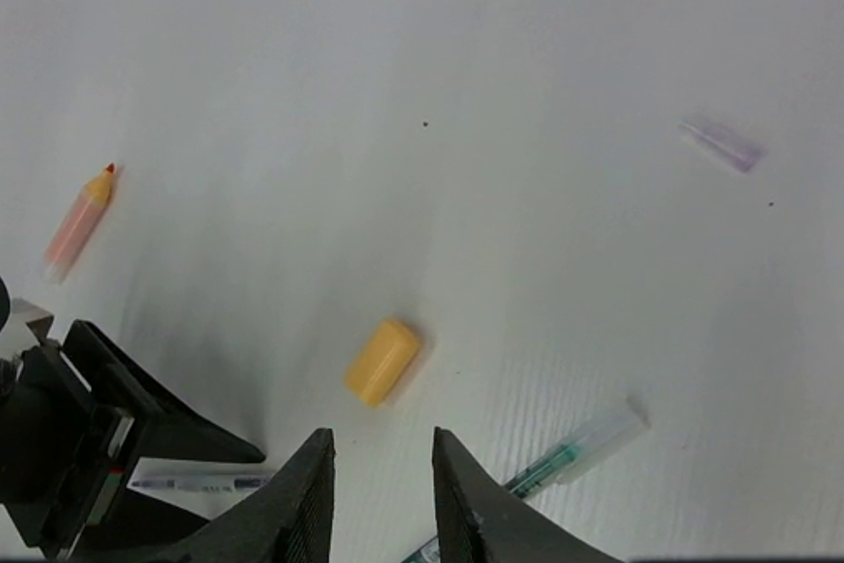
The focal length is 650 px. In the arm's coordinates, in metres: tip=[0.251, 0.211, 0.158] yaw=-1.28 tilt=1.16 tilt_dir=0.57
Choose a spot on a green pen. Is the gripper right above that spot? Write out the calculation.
Green pen: pixel (612, 429)
Spot straight below the gripper: (564, 466)
Offset right in the image: about 0.019 m
Offset up in the image: about 0.015 m
Image right, in the arm's axes = (cos(yaw), sin(yaw)) = (cos(-1.28), sin(-1.28)) = (0.287, -0.958)
Image up, in the arm's axes = (-sin(yaw), cos(yaw)) = (0.958, 0.287)
Move = offset right * image right + offset up * image up = 0.019 * (0.287, -0.958) + 0.015 * (0.958, 0.287) = (0.020, -0.014) m
Target = tip + move = (0.251, 0.211) + (0.020, -0.014) = (0.271, 0.197) m
Distance to move = sqrt(0.020^2 + (-0.014)^2) = 0.024 m
Lined up (within 0.02 m)? 0.024 >= 0.02, so no
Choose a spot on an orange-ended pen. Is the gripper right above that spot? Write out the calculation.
Orange-ended pen: pixel (87, 211)
Spot straight below the gripper: (564, 466)
Offset right in the image: about -0.334 m
Offset up in the image: about 0.192 m
Image right, in the arm's axes = (cos(yaw), sin(yaw)) = (cos(-1.28), sin(-1.28)) = (0.287, -0.958)
Image up, in the arm's axes = (-sin(yaw), cos(yaw)) = (0.958, 0.287)
Move = offset right * image right + offset up * image up = -0.334 * (0.287, -0.958) + 0.192 * (0.958, 0.287) = (0.088, 0.375) m
Target = tip + move = (0.251, 0.211) + (0.088, 0.375) = (0.339, 0.586) m
Distance to move = sqrt(0.088^2 + 0.375^2) = 0.385 m
Lined up (within 0.02 m)? 0.385 >= 0.02, so no
